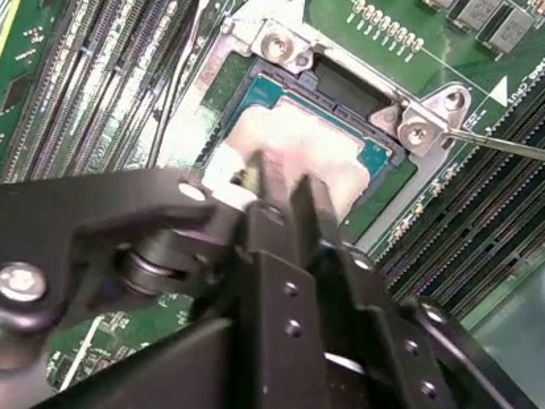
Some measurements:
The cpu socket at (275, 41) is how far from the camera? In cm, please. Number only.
14.0
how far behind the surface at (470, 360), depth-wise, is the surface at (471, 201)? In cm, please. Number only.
5.7
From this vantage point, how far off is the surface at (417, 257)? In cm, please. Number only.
17.4
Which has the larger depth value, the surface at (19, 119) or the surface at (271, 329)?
surface at (19, 119)
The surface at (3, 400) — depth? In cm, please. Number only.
6.0
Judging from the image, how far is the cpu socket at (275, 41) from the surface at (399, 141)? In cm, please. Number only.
4.6
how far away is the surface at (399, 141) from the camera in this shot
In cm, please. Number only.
15.5
